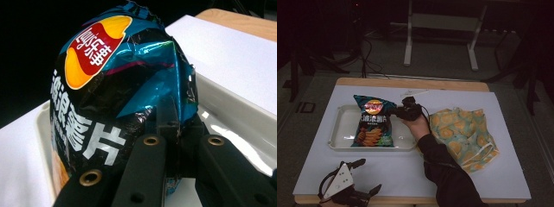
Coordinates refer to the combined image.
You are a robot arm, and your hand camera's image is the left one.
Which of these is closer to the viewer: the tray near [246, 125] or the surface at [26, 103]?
tray near [246, 125]

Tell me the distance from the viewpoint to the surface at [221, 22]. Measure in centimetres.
37.9

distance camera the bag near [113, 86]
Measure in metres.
0.102

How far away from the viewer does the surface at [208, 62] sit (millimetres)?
287

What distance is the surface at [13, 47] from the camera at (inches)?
29.0

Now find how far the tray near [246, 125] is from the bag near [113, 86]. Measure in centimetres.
15.4

